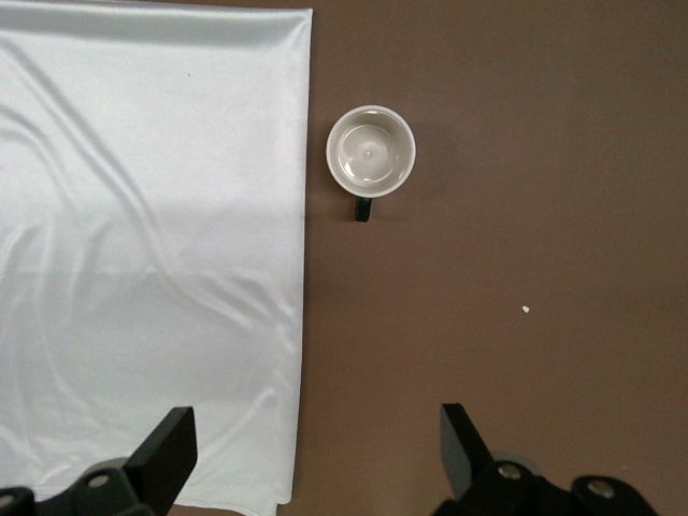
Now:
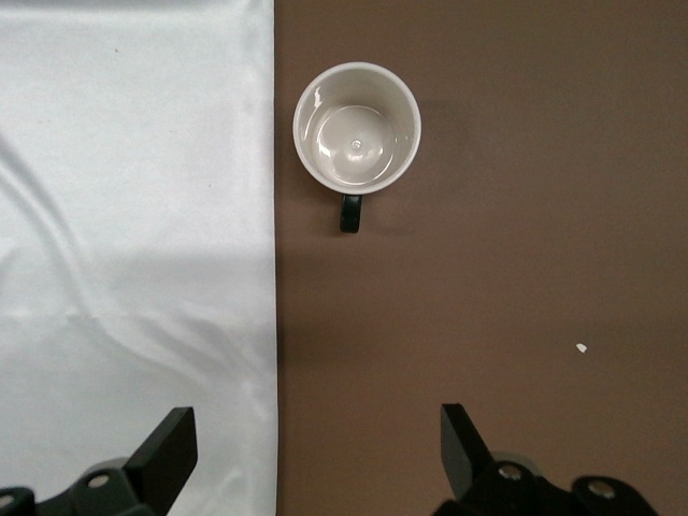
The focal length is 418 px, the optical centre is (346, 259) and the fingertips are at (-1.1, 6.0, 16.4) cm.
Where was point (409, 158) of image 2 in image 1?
[406, 172]
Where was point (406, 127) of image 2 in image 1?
[405, 150]
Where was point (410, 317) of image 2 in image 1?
[403, 282]
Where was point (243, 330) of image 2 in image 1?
[278, 288]
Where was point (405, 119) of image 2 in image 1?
[404, 145]
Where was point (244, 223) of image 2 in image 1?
[282, 209]
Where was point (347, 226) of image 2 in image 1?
[360, 217]
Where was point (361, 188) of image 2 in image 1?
[371, 191]
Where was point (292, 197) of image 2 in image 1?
[318, 191]
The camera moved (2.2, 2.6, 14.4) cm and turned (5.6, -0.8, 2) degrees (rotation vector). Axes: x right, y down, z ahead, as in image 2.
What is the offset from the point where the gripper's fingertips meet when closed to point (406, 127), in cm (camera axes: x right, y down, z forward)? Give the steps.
Match in image 1: (405, 150)
Lens distortion: small
Corrected for the turn = (405, 150) rotated by (-5.6, 0.8, -2) degrees = (407, 190)
Disparity in y = 190 − 127 = 63 px
Pixels from centre = 190 − 259 = -69 px
Depth = (focal length × move down − pixels from centre × move ahead) ÷ disparity = (418 × 2.6 − (-69) × 14.4) ÷ 63 = (1086.8 − (-993.6)) ÷ 63 = 2080.4 ÷ 63 = 33.0 cm
Right of the camera = (x − centre x) × depth ÷ focal length = (406 − 346) × 33.0 ÷ 418 = 4.7 cm
Down from the camera = (y − centre y) × depth ÷ focal length = (127 − 259) × 33.0 ÷ 418 = -10.4 cm
Offset = (right, down, depth) − fingertips = (4.7, -10.4, 33.0) − (-1.1, 6.0, 16.4) = (5.8, -16.4, 16.6) cm
Would the fingertips close on that exact spot? no
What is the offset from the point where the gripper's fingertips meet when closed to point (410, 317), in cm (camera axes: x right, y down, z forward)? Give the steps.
Match in image 1: (403, 282)
Lens distortion: small
Corrected for the turn = (403, 282) rotated by (-5.6, 0.8, -2) degrees = (411, 321)
Disparity in y = 321 − 317 = 4 px, too small to triangulate
Depth ≈ 41.0 cm
Right of the camera = (x − centre x) × depth ÷ focal length = (410 − 346) × 41.0 ÷ 418 = 6.3 cm
Down from the camera = (y − centre y) × depth ÷ focal length = (317 − 259) × 41.0 ÷ 418 = 5.7 cm
Offset = (right, down, depth) − fingertips = (6.3, 5.7, 41.0) − (-1.1, 6.0, 16.4) = (7.4, -0.3, 24.6) cm
Would the fingertips close on that exact spot? no
